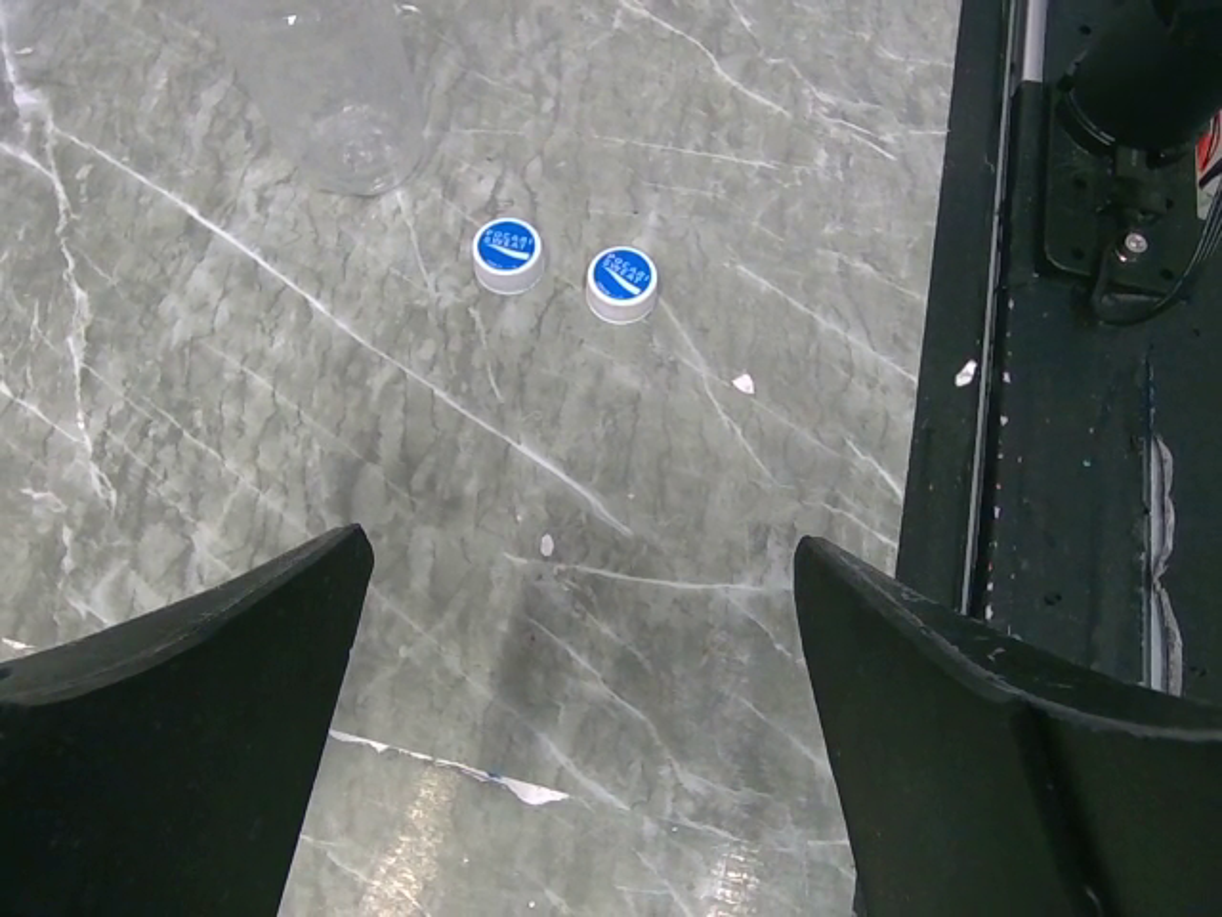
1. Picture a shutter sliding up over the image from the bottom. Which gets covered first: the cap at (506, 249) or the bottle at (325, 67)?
the cap
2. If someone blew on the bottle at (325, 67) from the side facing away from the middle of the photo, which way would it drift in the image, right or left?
right
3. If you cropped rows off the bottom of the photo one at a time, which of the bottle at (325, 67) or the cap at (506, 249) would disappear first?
the cap
